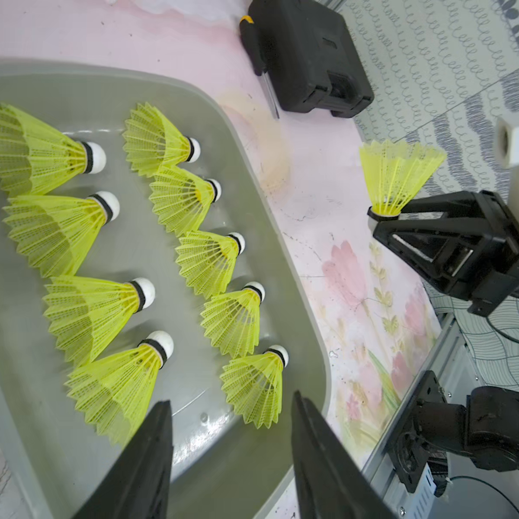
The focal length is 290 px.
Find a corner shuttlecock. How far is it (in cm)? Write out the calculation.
Location: (260, 397)
Edge pixels: (222, 380), (282, 388)
Size in pixels = sqrt((282 - 222)^2 + (388 - 380)^2) = 61 px
True size ≈ 6.0 cm
Depth = focal length * true size / size in pixels = 290 * 6.0 / 61 = 28.5 cm
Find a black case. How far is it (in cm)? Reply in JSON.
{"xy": [312, 60], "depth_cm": 45.8}
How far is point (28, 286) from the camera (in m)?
0.222
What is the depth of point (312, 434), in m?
0.077
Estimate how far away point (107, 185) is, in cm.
27.7
